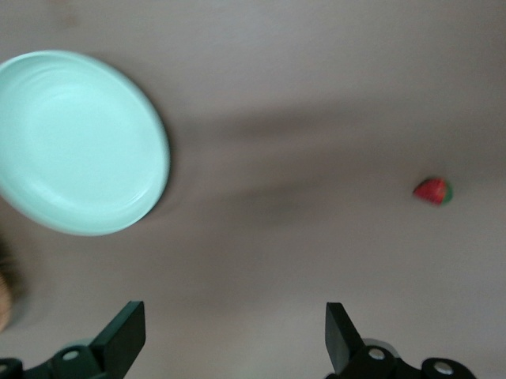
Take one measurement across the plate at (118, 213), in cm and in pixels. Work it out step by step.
Actual size: about 20.1 cm
Edges: (85, 56), (85, 235)
Apparent size = 235 - 56 = 179 px
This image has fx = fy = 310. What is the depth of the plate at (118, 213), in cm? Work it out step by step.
Distance from the camera = focal length * actual size / apparent size = 310 * 20.1 / 179 = 34.8 cm
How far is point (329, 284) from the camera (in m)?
0.419
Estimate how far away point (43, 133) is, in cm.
33.7
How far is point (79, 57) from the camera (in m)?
0.290
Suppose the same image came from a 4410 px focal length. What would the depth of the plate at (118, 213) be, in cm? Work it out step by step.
Distance from the camera = focal length * actual size / apparent size = 4410 * 20.1 / 179 = 495.2 cm
